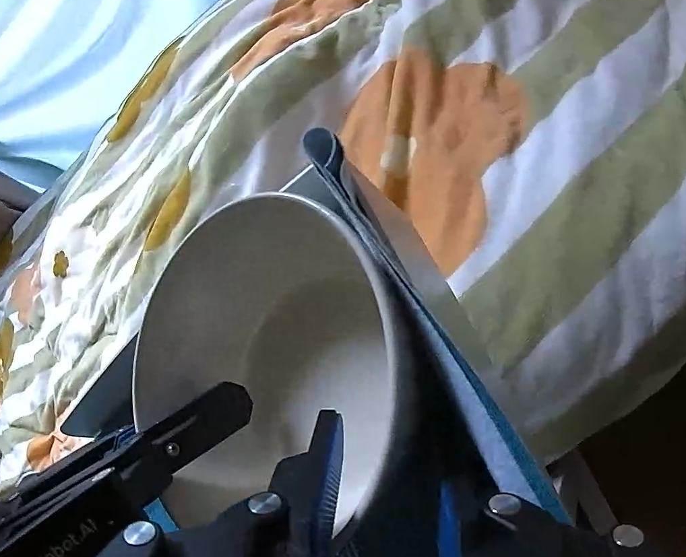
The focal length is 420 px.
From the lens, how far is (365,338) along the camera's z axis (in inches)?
5.65

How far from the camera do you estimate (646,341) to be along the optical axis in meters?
0.261

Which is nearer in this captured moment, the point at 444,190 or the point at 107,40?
the point at 444,190

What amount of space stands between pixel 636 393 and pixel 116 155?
3.228 feet

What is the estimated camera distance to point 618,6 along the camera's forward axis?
0.293m

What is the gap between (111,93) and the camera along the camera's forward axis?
102.9 centimetres

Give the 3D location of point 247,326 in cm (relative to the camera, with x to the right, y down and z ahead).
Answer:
(-3.8, 1.8, 16.0)

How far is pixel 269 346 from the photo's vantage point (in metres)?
0.162

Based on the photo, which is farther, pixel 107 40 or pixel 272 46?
pixel 107 40

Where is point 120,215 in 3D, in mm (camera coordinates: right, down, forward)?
(-421, -126, 695)

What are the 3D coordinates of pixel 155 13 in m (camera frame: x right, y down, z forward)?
(-0.549, -0.769, 0.917)

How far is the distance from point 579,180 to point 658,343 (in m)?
0.150

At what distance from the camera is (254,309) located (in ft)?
0.517

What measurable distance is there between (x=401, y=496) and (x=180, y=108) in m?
0.744

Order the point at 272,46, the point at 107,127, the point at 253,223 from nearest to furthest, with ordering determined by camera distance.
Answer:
the point at 253,223 → the point at 272,46 → the point at 107,127

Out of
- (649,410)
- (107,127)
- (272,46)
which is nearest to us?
(649,410)

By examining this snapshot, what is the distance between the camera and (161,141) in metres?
0.683

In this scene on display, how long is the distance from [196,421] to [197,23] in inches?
36.01

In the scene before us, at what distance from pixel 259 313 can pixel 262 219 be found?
0.141 feet

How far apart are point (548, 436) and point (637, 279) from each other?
0.509 feet

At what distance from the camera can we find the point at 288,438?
0.154 meters

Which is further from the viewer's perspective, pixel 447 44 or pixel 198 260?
pixel 447 44

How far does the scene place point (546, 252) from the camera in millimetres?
289
